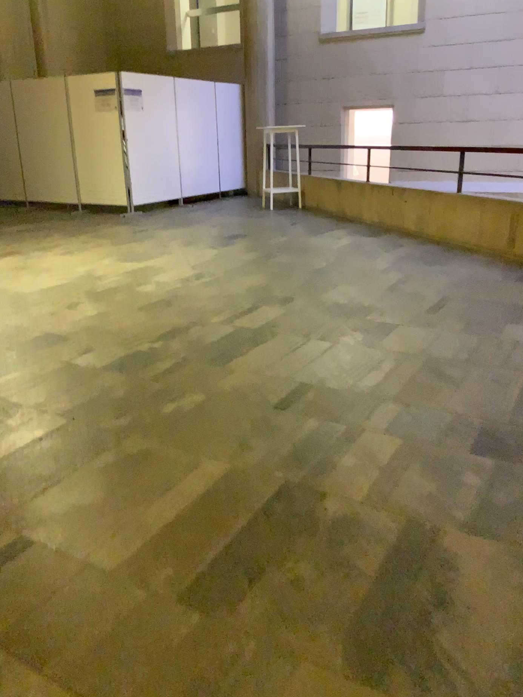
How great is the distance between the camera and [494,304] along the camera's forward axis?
388 cm

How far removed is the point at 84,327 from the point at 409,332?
1863 millimetres

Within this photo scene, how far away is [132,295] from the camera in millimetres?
4119

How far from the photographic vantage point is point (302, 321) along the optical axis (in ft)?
11.7

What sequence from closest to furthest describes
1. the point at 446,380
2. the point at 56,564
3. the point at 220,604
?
the point at 220,604, the point at 56,564, the point at 446,380

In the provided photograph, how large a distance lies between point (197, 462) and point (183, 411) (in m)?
0.40

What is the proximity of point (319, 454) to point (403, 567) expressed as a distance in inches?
24.0

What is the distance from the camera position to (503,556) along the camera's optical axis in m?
1.60

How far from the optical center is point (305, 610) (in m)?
1.43

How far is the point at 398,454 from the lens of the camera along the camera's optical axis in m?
2.10

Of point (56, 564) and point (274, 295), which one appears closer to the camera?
point (56, 564)

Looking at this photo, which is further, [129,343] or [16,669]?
[129,343]

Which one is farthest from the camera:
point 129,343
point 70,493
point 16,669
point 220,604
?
point 129,343

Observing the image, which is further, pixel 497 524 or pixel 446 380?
pixel 446 380

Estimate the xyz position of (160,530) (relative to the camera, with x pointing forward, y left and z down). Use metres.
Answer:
(1.73, 0.29, 0.52)

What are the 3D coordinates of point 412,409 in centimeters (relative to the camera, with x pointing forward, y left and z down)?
(244, -61, 25)

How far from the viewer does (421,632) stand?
4.47 feet

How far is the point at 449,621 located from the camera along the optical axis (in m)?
1.39

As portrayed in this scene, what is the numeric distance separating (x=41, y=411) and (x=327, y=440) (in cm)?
117

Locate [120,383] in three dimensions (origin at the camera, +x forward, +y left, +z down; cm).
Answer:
(271, 63, 16)

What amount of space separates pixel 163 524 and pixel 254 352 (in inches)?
56.3

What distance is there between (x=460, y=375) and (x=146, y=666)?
6.43 feet

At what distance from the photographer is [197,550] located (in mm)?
1640
